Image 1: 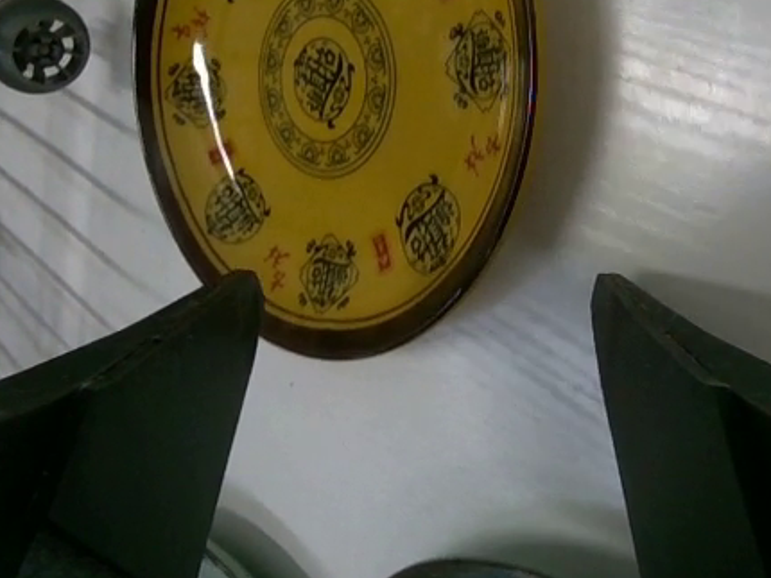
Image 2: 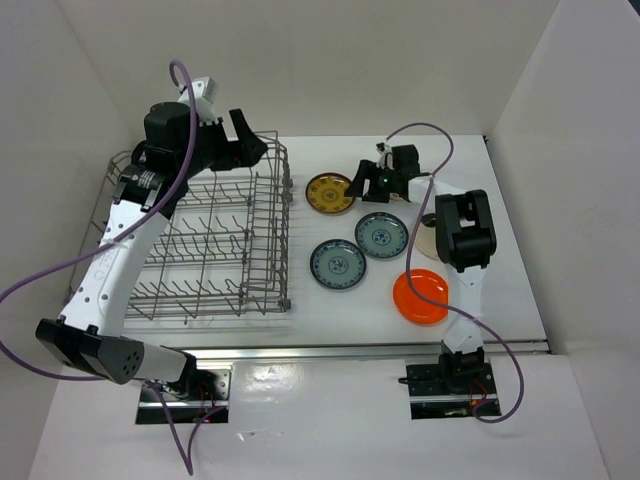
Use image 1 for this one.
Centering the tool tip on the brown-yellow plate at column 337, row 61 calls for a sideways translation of 2.5 cm left.
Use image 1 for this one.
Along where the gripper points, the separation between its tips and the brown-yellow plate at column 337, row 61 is 6.8 cm.
